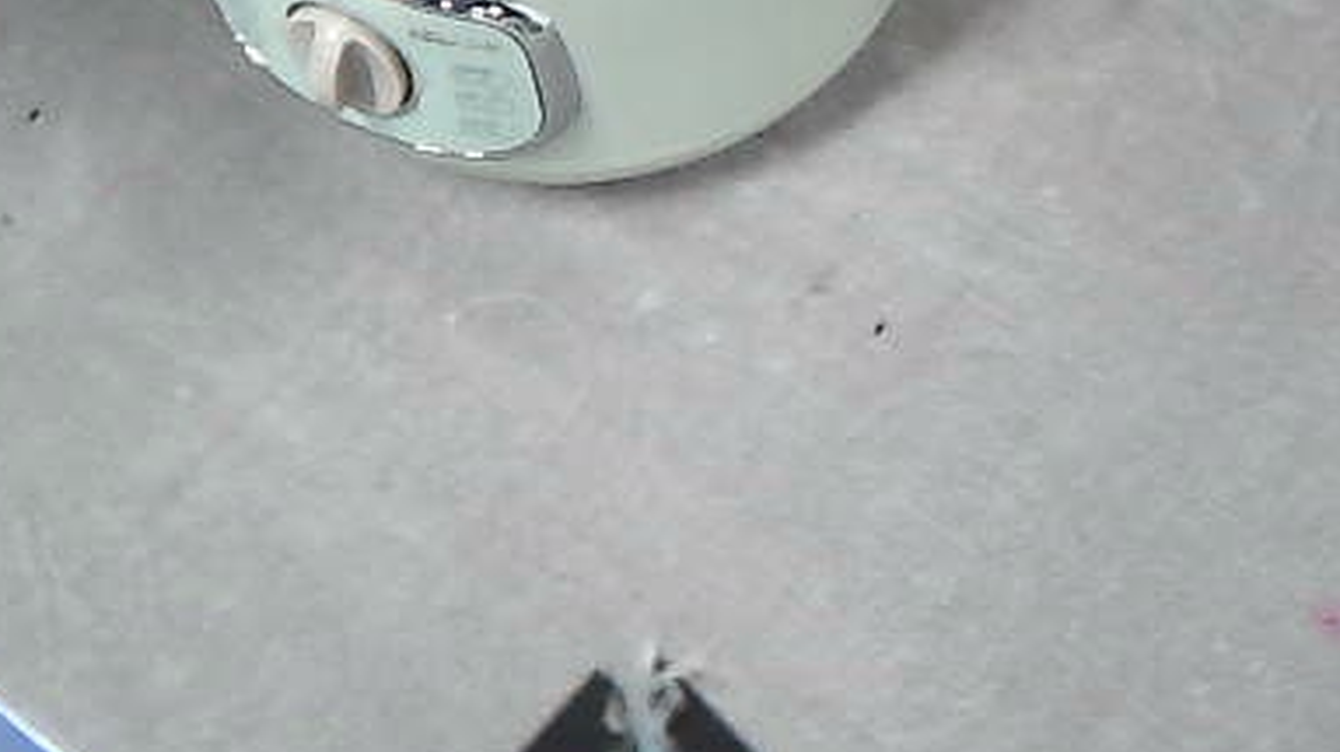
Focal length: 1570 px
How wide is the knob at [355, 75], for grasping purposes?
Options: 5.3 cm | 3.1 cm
3.1 cm

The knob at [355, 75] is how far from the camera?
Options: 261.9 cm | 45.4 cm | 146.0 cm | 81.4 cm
45.4 cm

